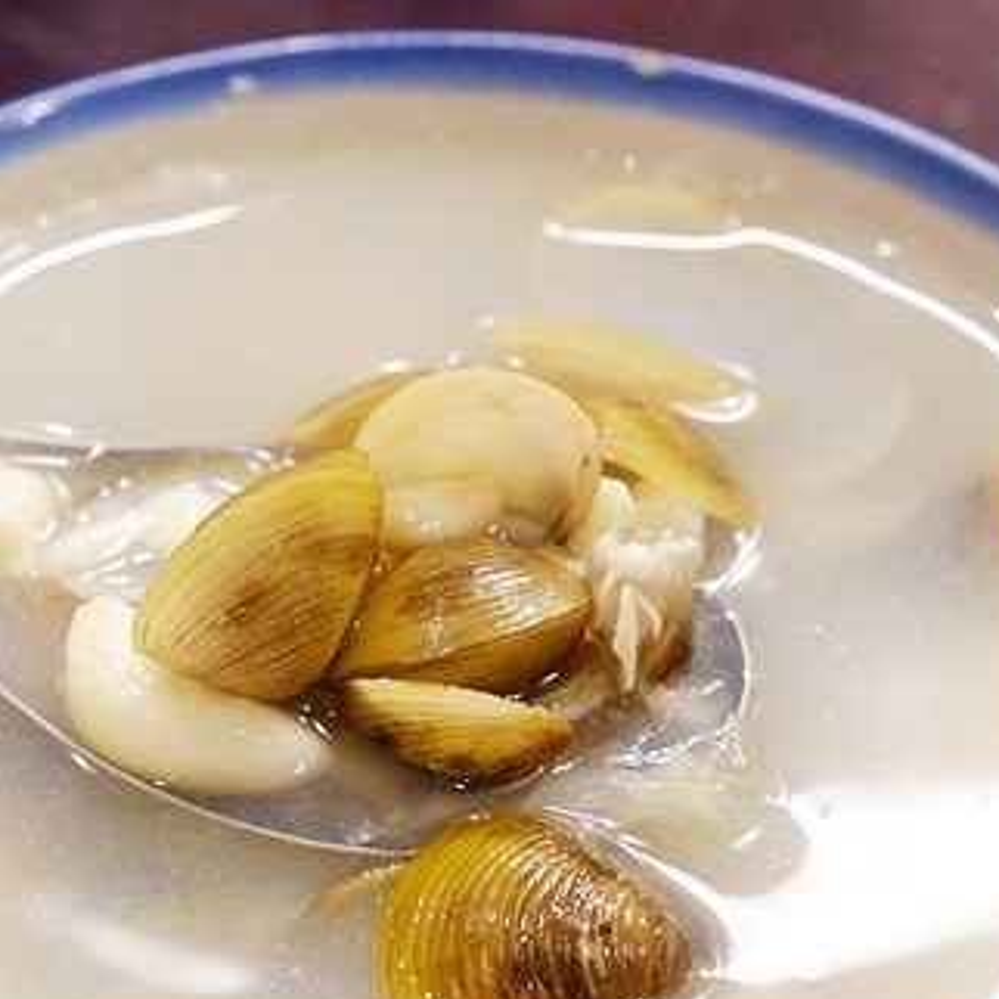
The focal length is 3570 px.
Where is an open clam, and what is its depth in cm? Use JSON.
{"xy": [470, 615], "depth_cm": 27.0}
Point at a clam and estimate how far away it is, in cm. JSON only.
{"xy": [522, 941], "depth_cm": 25.3}
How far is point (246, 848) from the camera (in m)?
0.272
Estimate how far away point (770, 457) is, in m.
0.305
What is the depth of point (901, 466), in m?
0.303
